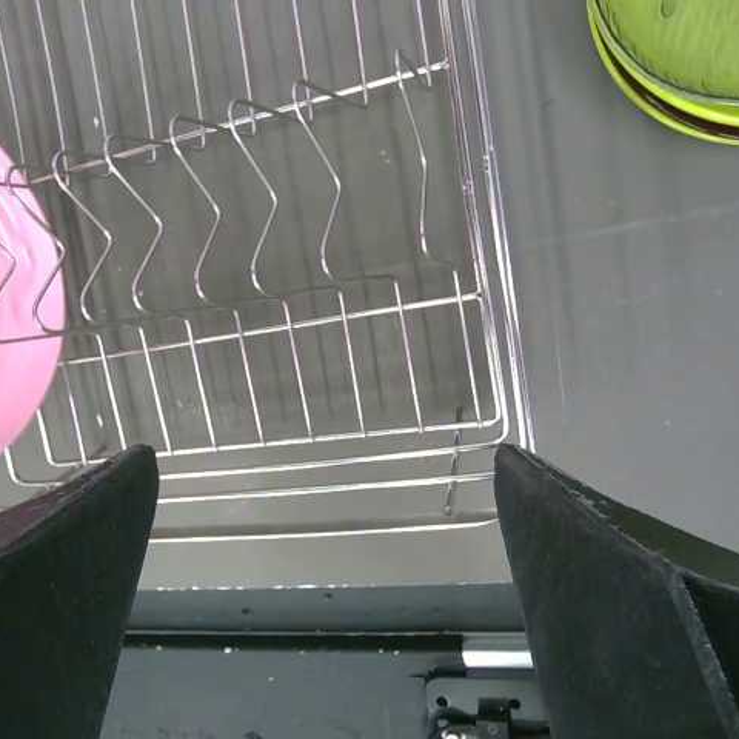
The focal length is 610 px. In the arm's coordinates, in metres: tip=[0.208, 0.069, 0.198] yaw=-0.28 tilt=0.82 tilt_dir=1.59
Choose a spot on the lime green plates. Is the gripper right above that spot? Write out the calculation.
Lime green plates: pixel (713, 66)
Where the gripper would land: (433, 381)
Offset right in the picture ≈ 0.115 m
Offset up in the picture ≈ 0.134 m
Picture right, in the arm's axes = (cos(yaw), sin(yaw)) = (cos(-0.28), sin(-0.28)) = (0.961, -0.276)
Picture up, in the arm's axes = (-sin(yaw), cos(yaw)) = (0.276, 0.961)
Move = offset right · picture right + offset up · picture up = 0.115 · (0.961, -0.276) + 0.134 · (0.276, 0.961) = (0.147, 0.097) m
Goal = tip + move = (0.208, 0.069) + (0.147, 0.097) = (0.355, 0.166) m
Length of the move = √(0.147² + 0.097²) = 0.176 m
Lined up (within 0.02 m)? 0.176 ≥ 0.02, so no
